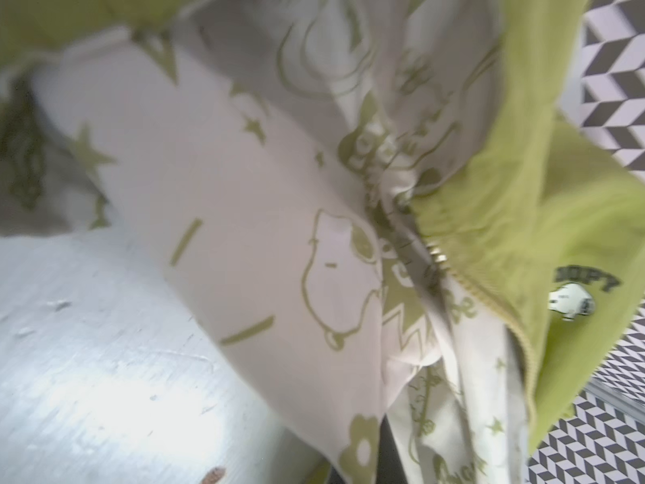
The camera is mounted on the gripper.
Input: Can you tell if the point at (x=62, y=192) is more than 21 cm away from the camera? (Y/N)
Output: N
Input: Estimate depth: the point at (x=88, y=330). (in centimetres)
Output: approximately 10.4 cm
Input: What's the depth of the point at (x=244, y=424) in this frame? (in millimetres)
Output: approximately 146 mm
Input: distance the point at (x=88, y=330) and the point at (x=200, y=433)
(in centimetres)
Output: approximately 7.0 cm
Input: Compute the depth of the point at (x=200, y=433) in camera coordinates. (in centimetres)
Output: approximately 13.5 cm
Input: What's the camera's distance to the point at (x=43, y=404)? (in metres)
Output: approximately 0.102 m
